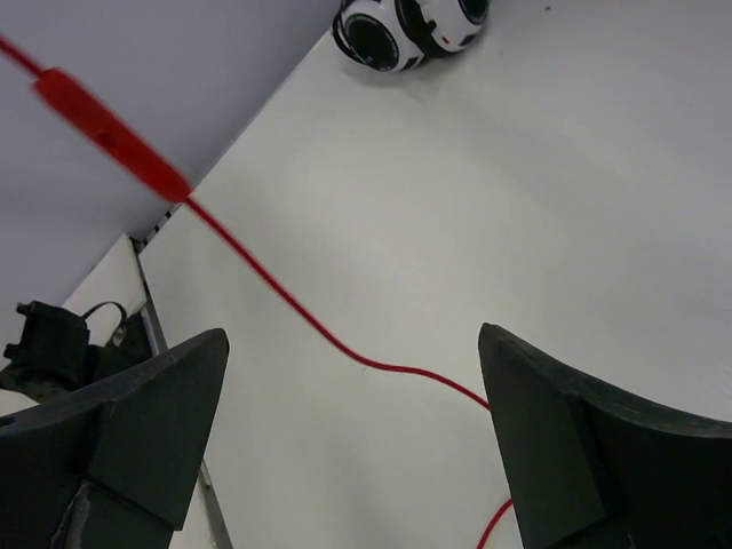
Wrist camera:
I need to move sideways to line up with the black-and-white headphones at pixel (387, 34), and the move is 2.5 cm to the right.
I need to move sideways to line up with the earcup at pixel (418, 29), and the move is 5.3 cm to the right.
The along-axis distance from the fingertips to the earcup at pixel (418, 29) works out to 36.0 cm.
To be level with the black-and-white headphones at pixel (387, 34), the gripper must still advance 37.3 cm.
